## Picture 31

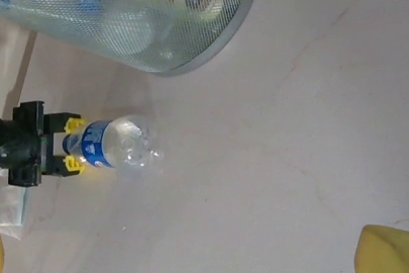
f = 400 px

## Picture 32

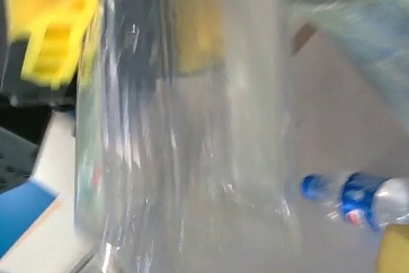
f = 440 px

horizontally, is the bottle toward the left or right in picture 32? Right
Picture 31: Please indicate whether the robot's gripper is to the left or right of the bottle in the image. Right
